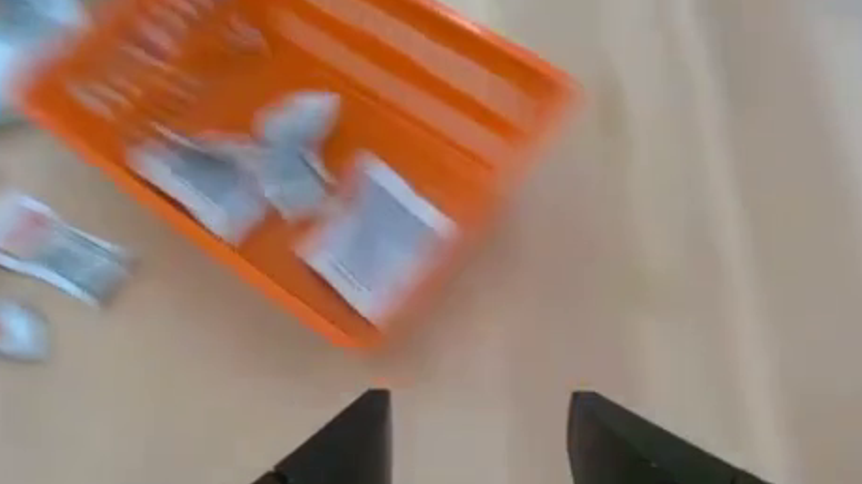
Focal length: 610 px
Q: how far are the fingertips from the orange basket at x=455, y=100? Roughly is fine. about 20 cm
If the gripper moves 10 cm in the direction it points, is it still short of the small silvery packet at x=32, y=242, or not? yes
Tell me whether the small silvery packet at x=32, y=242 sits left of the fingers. yes
